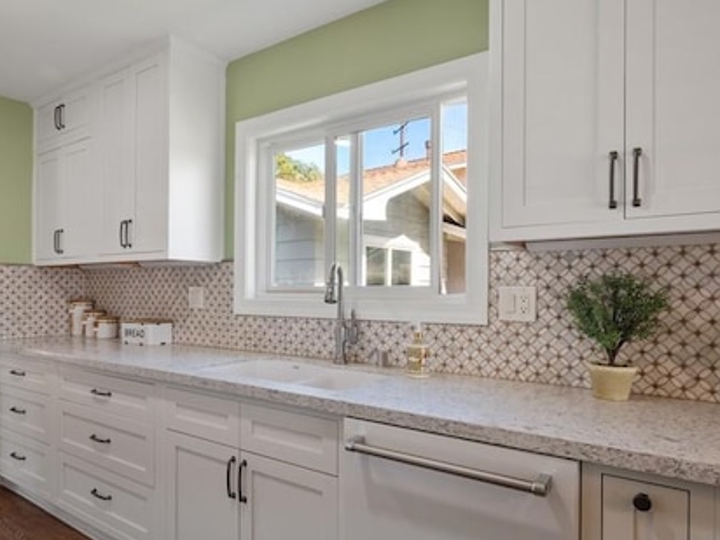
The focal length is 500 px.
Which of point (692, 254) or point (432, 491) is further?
point (692, 254)

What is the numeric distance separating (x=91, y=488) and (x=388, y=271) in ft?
5.59

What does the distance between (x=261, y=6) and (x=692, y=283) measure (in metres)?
1.92

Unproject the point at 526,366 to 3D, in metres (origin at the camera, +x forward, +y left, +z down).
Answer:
(1.76, -0.57, 0.33)

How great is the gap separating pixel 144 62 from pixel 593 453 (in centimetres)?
259

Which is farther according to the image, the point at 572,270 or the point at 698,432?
the point at 572,270

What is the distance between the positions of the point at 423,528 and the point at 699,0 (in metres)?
1.43

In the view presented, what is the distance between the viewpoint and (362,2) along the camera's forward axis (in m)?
2.17

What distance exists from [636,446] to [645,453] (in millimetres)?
32

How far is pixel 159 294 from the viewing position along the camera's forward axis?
295 centimetres

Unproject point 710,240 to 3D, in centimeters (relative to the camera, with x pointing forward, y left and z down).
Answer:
(146, -96, -8)

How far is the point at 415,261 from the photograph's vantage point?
7.13ft

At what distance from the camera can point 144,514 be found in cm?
200

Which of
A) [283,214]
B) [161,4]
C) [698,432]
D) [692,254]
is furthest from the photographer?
[283,214]

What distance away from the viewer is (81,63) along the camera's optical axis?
2648 millimetres

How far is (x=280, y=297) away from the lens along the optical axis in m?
2.51

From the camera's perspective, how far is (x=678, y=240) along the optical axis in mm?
1483

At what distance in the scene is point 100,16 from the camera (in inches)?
86.2

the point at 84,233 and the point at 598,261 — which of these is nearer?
the point at 598,261

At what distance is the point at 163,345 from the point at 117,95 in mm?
1382

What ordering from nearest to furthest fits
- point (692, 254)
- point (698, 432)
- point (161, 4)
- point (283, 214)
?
point (698, 432), point (692, 254), point (161, 4), point (283, 214)

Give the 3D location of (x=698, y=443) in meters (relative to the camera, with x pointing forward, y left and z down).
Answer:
(1.08, -0.69, 0.36)

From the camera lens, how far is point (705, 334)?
1.50 metres
